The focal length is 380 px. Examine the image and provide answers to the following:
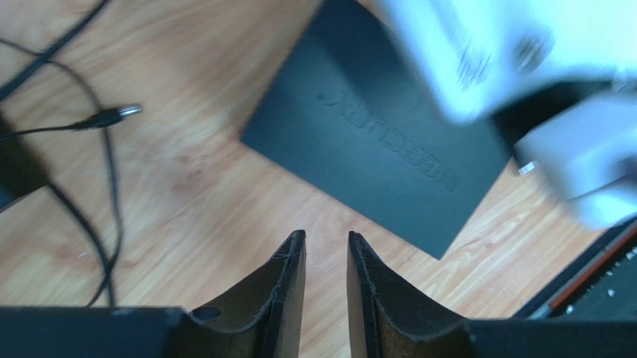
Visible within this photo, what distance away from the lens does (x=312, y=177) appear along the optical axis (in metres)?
0.233

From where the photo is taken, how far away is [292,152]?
226 mm

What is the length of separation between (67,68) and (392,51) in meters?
0.180

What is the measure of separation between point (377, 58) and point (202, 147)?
0.117 metres

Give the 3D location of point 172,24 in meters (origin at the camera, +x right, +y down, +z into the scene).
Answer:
(-0.081, -0.086, 0.218)

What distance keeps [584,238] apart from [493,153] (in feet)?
0.473

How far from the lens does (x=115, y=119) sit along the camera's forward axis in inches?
8.61

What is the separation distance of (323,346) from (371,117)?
0.581 feet

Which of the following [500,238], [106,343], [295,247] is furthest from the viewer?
[500,238]

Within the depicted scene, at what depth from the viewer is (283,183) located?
25.2 centimetres

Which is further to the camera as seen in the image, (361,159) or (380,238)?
(380,238)

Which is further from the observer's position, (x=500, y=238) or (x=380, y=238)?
(x=500, y=238)

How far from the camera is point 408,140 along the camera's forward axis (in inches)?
9.35

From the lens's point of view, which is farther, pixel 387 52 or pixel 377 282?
pixel 387 52

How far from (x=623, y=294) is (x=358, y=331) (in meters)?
0.368

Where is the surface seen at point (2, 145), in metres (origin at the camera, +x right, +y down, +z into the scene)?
(-0.159, -0.017, 0.197)

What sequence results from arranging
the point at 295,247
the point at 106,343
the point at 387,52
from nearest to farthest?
the point at 106,343, the point at 295,247, the point at 387,52

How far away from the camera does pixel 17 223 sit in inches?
8.88

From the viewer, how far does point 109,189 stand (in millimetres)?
232

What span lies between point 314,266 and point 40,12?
0.215m

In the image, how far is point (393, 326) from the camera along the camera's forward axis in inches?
2.49

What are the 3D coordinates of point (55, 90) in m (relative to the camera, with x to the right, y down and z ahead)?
(-0.144, -0.049, 0.214)

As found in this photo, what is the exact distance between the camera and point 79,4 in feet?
0.679
